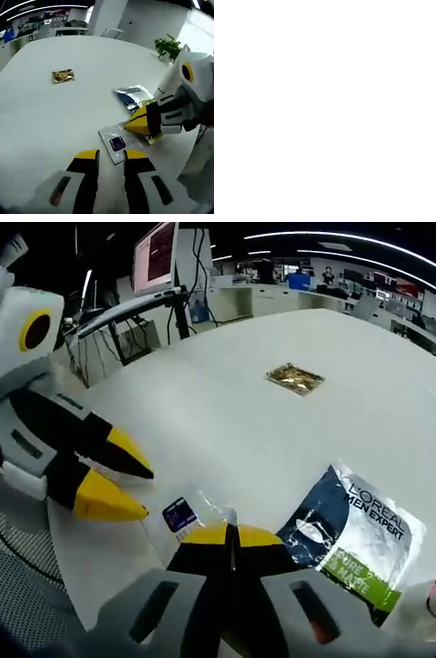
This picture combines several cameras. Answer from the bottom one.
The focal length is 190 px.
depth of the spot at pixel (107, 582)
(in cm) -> 10.0
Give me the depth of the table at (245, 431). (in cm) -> 18.6
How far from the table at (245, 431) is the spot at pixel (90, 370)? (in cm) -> 185.0
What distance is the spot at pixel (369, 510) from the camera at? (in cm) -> 10.5
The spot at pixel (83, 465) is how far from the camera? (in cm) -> 9.3
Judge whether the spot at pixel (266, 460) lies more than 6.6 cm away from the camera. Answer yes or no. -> Yes.
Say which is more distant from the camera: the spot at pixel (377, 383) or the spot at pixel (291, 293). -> spot at pixel (291, 293)
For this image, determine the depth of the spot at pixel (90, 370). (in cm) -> 141.8
